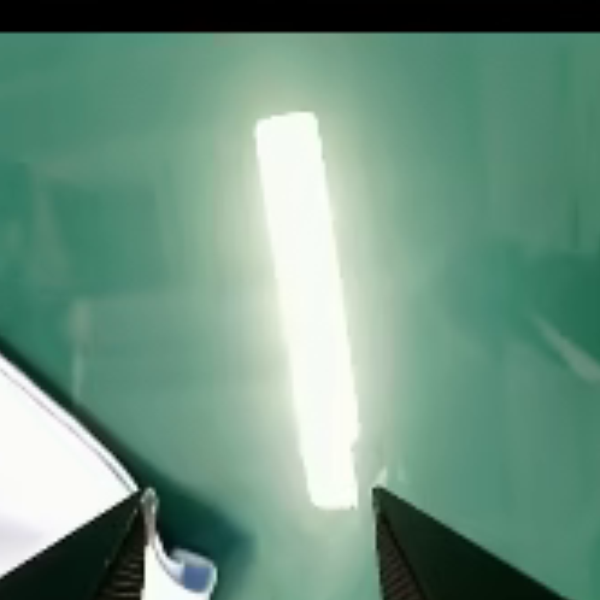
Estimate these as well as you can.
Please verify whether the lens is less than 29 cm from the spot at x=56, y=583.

yes

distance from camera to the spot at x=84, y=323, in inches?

12.2 in

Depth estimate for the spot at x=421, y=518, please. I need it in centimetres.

14.6 cm

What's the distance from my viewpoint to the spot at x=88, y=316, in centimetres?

30.8 cm

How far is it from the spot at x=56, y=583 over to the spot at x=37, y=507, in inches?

8.7 in

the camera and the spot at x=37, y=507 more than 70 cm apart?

no

